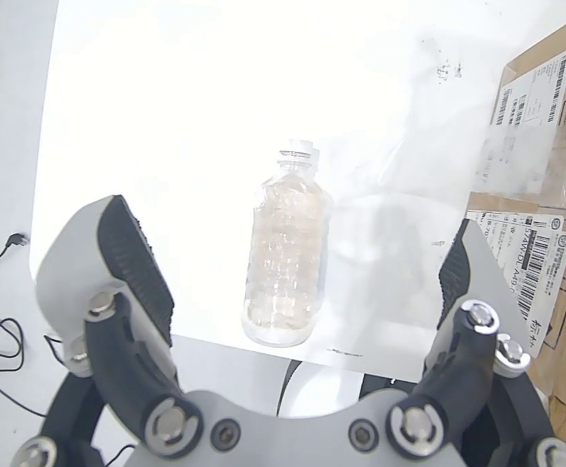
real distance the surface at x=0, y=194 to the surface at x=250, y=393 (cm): 99.2
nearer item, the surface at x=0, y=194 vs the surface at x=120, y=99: surface at x=120, y=99
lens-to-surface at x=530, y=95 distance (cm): 22.2
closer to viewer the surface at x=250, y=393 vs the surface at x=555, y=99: surface at x=555, y=99
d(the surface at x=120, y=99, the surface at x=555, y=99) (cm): 37.7
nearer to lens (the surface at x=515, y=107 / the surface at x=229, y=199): surface at x=515, y=107
